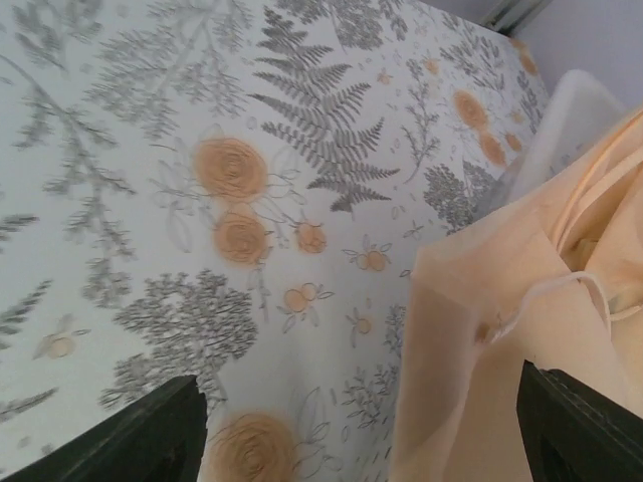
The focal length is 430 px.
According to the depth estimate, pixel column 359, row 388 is 22.5 centimetres from the camera.
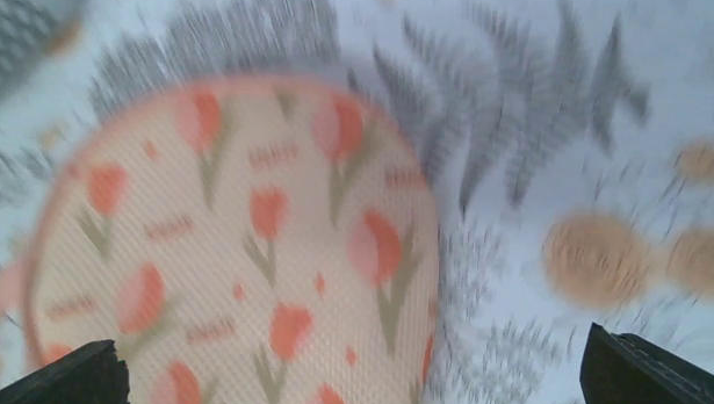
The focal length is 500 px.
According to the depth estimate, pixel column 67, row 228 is 22.3 centimetres from the camera.
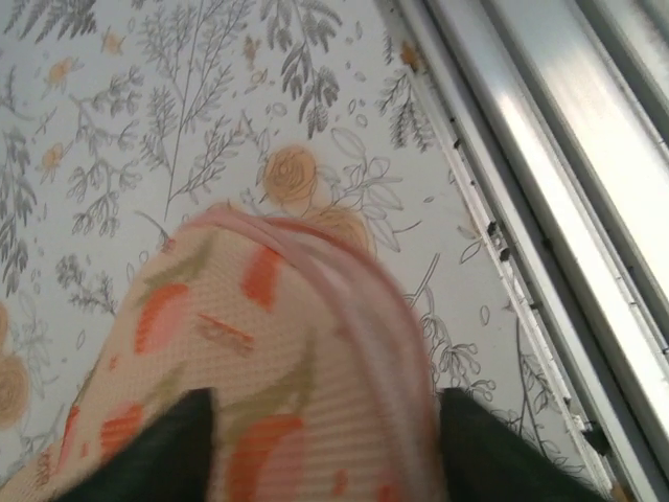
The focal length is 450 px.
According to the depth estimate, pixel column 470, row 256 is 17.4 centimetres from the camera.
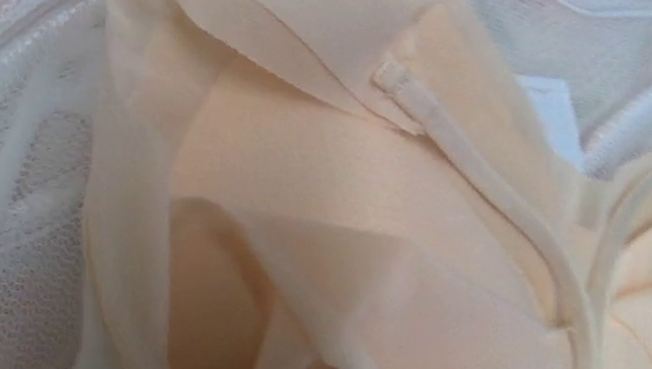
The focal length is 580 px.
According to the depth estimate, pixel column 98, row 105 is 10.4 centimetres from the camera.
